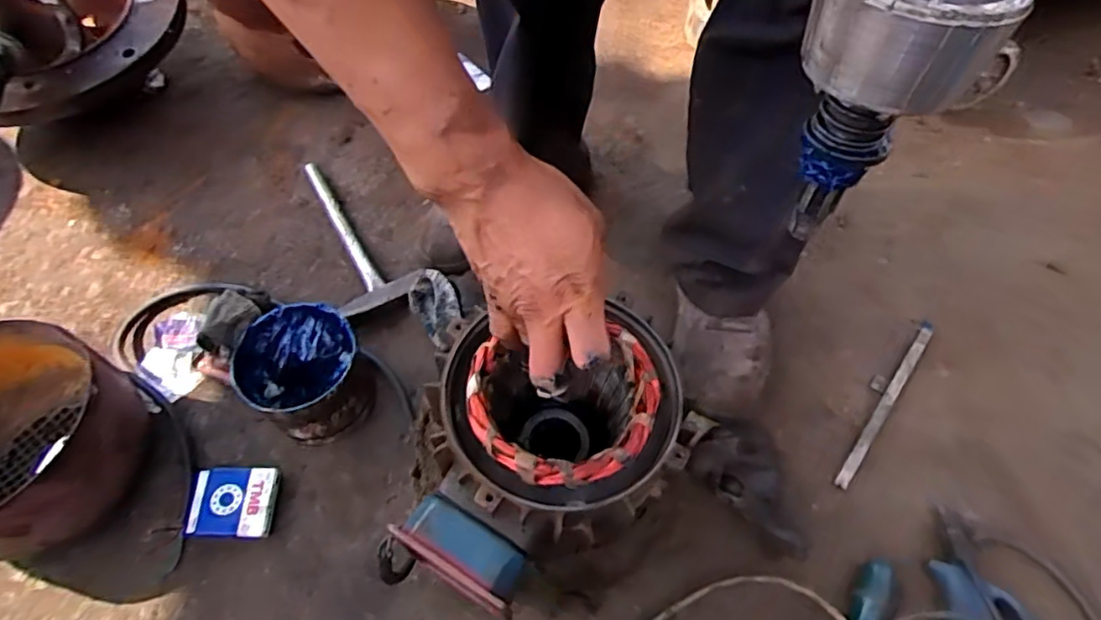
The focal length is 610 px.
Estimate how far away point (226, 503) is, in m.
0.606
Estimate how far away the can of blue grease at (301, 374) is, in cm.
65.8
